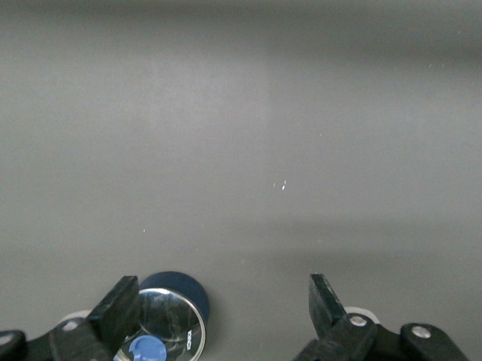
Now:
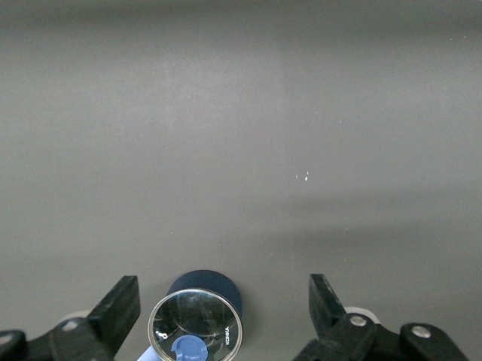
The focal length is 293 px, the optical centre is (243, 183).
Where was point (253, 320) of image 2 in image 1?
[219, 328]
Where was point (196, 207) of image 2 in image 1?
[172, 207]
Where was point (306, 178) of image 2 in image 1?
[283, 187]
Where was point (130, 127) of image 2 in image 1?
[113, 121]
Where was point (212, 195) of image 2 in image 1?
[189, 197]
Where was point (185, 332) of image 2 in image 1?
[146, 332]
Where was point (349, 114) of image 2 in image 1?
[329, 128]
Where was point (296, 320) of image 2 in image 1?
[263, 330]
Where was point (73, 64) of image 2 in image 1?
[62, 53]
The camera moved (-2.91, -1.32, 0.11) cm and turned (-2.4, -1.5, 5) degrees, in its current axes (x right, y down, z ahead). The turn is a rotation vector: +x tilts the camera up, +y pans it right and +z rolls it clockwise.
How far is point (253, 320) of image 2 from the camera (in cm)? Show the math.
Same point in image 1: (219, 328)
Lens distortion: small
With the camera's turn undone = (219, 328) rotated by (2.4, 1.5, -5) degrees = (239, 314)
Shift in x = 239 - 253 = -14 px
Pixels from centre = 239 - 243 = -4 px
Depth = (focal length * move right - pixels from centre * move ahead) / shift = (293 * (-2.91) - (-4) * 0.11) / (-14) = (-852.63 - (-0.44)) / (-14) = -852.19 / (-14) = 60.9 cm
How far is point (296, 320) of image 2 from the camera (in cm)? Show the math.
Same point in image 1: (263, 330)
Lens distortion: small
With the camera's turn undone = (263, 330) rotated by (2.4, 1.5, -5) degrees = (282, 313)
Shift in x = 282 - 296 = -14 px
Pixels from centre = 282 - 243 = 39 px
Depth = (focal length * move right - pixels from centre * move ahead) / shift = (293 * (-2.91) - 39 * 0.11) / (-14) = (-852.63 - 4.29) / (-14) = -856.92 / (-14) = 61.2 cm
